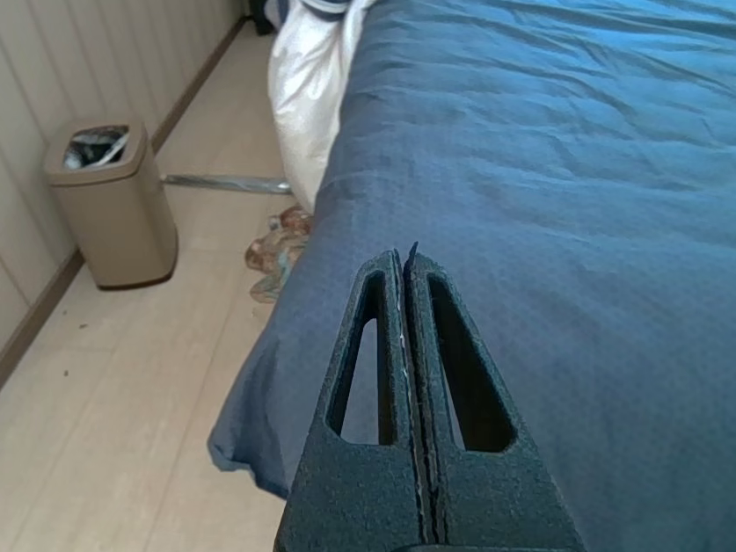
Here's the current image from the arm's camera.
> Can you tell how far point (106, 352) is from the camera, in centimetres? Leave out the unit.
100.6
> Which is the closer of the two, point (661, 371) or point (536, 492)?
point (536, 492)
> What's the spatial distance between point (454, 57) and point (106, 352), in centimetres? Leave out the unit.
77.7
